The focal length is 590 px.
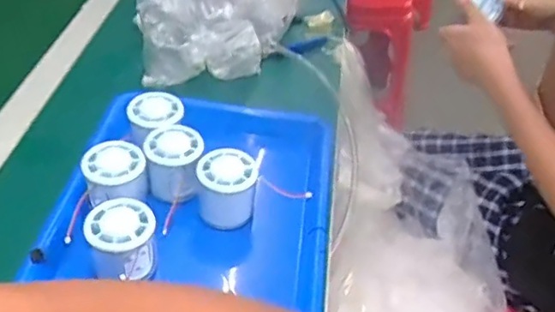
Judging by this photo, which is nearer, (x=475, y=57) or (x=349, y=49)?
(x=475, y=57)

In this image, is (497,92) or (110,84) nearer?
(497,92)

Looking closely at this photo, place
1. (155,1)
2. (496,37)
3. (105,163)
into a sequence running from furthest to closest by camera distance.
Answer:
(155,1), (496,37), (105,163)

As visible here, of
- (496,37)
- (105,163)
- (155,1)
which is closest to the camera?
(105,163)

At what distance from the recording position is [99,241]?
1.589ft

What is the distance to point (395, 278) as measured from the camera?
0.80m

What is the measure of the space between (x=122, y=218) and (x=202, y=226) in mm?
104

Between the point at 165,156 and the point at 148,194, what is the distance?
0.154 ft

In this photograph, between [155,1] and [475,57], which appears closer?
[475,57]

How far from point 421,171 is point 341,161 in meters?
0.22

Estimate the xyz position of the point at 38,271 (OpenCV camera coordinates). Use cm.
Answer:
(-20.1, 9.7, 49.8)

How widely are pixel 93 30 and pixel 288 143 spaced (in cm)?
33.9

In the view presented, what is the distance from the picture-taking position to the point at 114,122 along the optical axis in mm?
631

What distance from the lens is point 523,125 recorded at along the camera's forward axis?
65.1 centimetres

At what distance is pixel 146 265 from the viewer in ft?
1.67

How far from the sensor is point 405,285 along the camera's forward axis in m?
0.79

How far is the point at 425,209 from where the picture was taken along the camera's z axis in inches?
37.62

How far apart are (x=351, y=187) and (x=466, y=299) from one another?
201 millimetres

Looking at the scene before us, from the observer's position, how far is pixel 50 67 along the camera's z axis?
76.0 centimetres

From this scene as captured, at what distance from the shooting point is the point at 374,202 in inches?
32.67

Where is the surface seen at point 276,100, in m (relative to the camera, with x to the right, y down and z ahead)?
(-0.002, -0.077, 0.824)

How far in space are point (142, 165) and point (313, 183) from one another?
7.05 inches

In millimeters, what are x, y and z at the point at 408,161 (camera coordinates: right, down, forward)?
(215, 9, 974)
